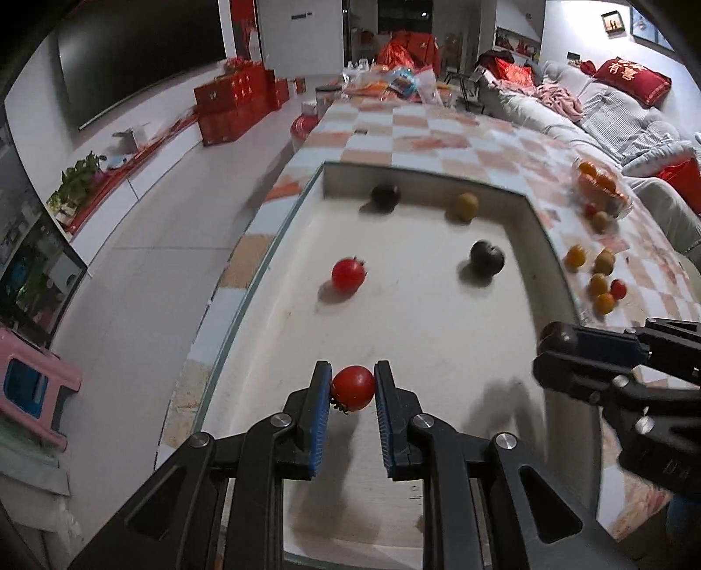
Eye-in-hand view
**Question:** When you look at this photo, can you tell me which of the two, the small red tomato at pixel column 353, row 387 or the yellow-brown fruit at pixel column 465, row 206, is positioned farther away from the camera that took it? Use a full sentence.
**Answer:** Comparing the yellow-brown fruit at pixel column 465, row 206 and the small red tomato at pixel column 353, row 387, the more distant object is the yellow-brown fruit.

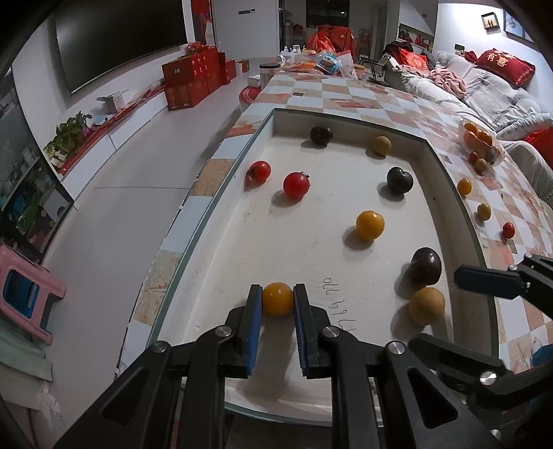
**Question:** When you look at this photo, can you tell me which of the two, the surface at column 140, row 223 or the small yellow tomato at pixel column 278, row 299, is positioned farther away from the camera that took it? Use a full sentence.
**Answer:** Comparing the small yellow tomato at pixel column 278, row 299 and the surface at column 140, row 223, the more distant object is the surface at column 140, row 223.

